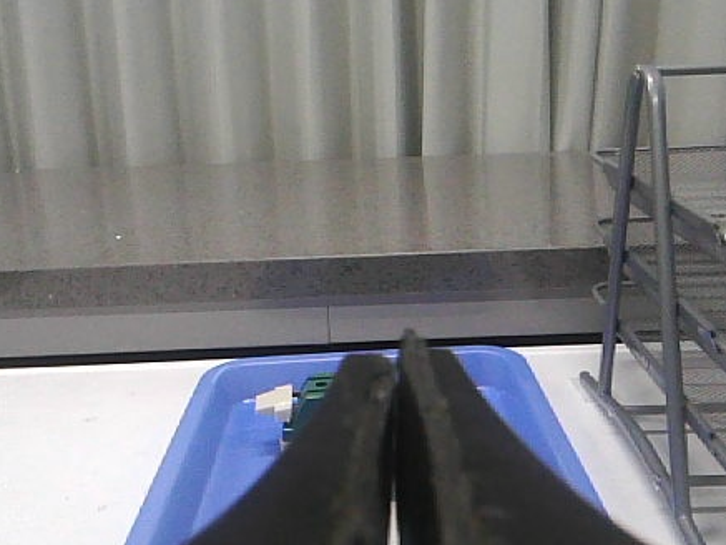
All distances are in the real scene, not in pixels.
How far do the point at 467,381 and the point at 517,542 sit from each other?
0.040 m

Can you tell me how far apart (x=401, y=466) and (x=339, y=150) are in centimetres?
123.7

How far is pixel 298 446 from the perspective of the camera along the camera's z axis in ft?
0.308

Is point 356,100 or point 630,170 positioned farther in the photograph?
point 356,100

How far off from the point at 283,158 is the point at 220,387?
2.412 ft

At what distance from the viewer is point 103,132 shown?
135.7 cm

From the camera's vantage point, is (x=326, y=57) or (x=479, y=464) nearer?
(x=479, y=464)

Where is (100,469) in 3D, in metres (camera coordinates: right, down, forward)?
(-0.186, 0.139, 0.602)

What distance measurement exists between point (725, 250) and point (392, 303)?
40.0cm

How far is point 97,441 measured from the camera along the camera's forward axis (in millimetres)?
643

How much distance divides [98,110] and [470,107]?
2.004ft

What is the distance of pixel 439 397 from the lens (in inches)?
4.04

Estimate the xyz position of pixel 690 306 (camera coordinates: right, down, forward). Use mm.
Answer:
(185, 19, 459)

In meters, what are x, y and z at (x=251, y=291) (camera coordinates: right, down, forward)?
(-0.104, 0.017, 0.768)

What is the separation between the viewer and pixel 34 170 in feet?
4.410

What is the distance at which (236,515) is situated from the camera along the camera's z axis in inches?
3.05

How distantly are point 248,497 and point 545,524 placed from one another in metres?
0.028

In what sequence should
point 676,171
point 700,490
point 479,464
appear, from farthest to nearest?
point 676,171 > point 700,490 > point 479,464

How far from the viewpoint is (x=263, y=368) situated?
2.237 feet

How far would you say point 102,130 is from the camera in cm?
135.7

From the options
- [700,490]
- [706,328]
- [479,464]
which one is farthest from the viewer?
[700,490]

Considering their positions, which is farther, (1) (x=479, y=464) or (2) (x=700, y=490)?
(2) (x=700, y=490)

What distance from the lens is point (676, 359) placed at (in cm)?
47.1
